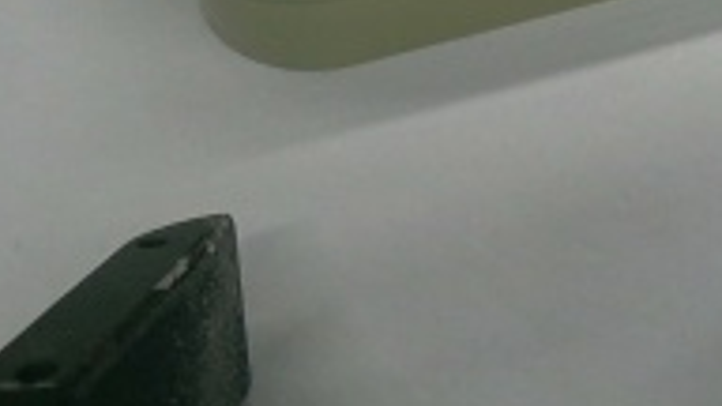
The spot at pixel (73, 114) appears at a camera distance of 12.9 cm.
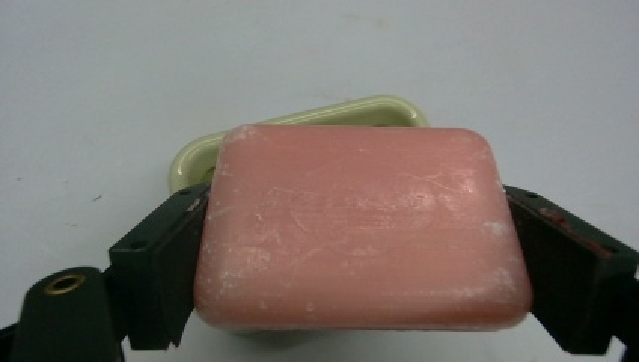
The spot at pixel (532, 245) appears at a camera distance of 7.5 cm.
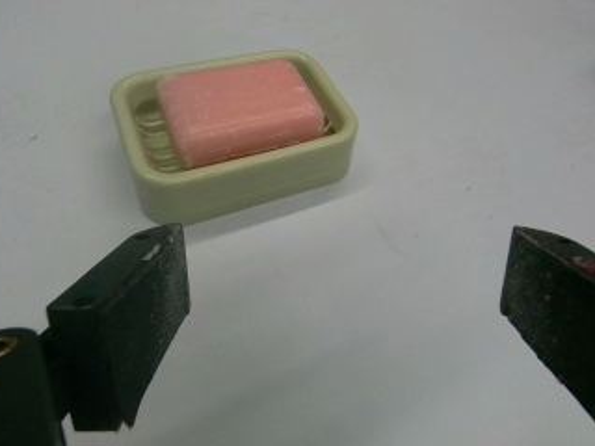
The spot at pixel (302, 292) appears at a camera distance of 19.8 cm.
